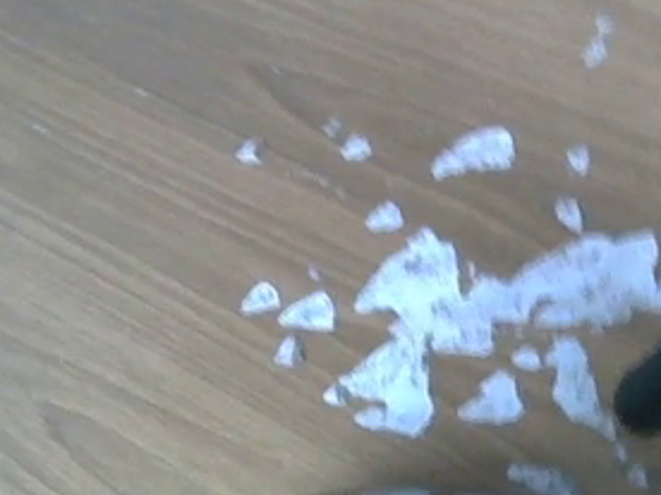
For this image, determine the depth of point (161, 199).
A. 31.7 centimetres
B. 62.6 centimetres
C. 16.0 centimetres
A.

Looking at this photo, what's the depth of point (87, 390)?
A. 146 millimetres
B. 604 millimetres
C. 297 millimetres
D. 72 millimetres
C.

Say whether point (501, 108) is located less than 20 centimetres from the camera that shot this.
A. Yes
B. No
B.

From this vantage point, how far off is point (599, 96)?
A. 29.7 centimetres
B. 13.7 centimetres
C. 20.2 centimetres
A.

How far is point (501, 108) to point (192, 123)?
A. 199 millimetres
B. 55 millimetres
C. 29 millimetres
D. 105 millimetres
D.

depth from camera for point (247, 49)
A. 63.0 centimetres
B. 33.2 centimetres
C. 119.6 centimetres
B.

